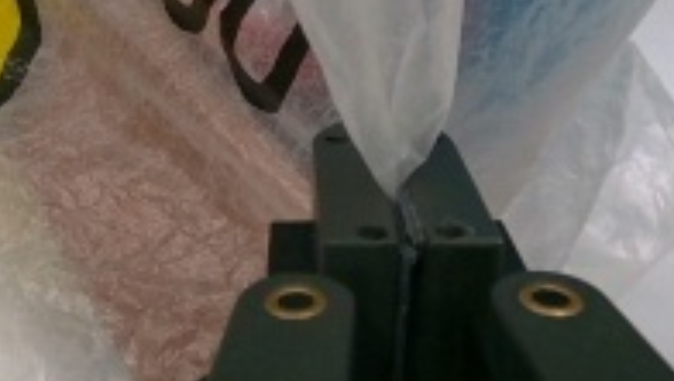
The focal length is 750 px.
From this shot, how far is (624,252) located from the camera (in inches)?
8.09

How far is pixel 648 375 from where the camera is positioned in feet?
0.201

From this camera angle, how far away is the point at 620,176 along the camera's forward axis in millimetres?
212

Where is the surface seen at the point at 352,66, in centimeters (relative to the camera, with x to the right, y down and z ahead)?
(0.2, -1.6, 9.4)

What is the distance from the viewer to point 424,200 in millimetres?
84

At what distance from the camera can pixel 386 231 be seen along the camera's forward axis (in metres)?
0.079

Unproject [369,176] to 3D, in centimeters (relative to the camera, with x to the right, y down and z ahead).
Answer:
(0.4, -0.2, 9.3)

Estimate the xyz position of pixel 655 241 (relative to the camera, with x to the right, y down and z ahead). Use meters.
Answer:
(0.087, 0.014, 0.208)

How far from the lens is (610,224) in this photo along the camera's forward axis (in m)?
0.208

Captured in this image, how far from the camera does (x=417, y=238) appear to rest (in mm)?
79

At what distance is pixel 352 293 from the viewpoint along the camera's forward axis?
71mm

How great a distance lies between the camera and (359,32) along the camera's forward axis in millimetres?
92
